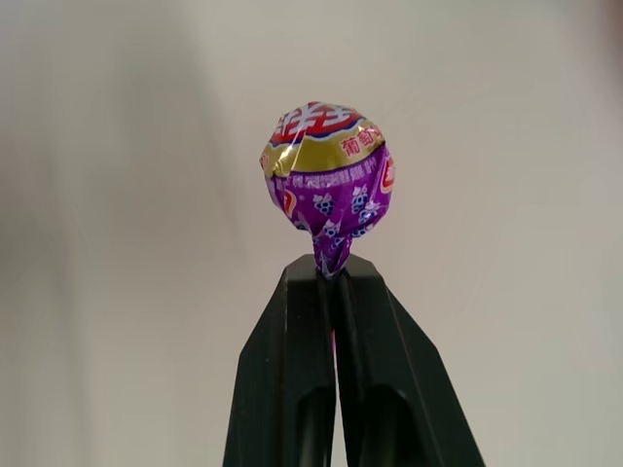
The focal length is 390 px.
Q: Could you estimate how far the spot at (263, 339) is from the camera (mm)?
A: 69
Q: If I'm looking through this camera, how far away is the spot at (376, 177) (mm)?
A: 77
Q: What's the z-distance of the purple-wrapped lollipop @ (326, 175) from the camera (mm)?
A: 75
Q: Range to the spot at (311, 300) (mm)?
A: 75
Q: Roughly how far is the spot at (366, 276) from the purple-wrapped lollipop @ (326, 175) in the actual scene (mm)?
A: 23
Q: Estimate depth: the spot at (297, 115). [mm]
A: 82
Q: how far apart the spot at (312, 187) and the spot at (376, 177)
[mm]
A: 13
